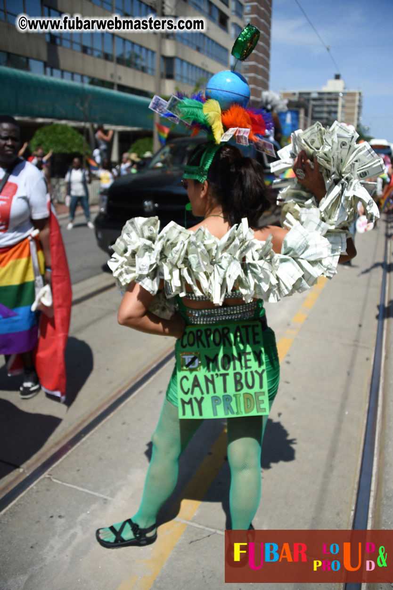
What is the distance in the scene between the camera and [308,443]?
10.4 feet

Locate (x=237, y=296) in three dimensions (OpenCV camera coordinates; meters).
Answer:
(0.16, 0.01, 1.87)

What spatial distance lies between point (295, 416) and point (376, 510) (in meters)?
0.99

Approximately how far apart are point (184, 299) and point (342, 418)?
2099mm

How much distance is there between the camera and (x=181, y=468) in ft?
9.63

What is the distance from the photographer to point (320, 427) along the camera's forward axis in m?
3.36

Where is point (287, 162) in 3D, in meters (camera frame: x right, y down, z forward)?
(0.41, -0.60, 2.13)

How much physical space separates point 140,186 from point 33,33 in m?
5.15

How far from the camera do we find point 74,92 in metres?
18.8

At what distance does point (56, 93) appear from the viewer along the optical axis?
54.0ft

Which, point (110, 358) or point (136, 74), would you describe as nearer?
point (110, 358)

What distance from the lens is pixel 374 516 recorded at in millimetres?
2520

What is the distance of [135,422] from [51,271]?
122cm

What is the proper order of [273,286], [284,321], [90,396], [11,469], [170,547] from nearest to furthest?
[273,286] < [170,547] < [11,469] < [90,396] < [284,321]

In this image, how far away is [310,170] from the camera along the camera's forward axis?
2053 mm

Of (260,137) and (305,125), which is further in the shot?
(305,125)

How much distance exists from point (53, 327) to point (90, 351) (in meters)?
1.11

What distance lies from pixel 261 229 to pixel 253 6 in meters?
2.14

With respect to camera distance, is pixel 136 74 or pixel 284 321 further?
pixel 136 74

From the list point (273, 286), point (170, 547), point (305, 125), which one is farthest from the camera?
point (305, 125)

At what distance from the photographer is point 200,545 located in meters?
2.33

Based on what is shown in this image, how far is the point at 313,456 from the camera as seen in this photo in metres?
3.04

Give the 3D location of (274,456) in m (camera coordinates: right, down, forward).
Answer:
(0.49, 1.03, 3.02)
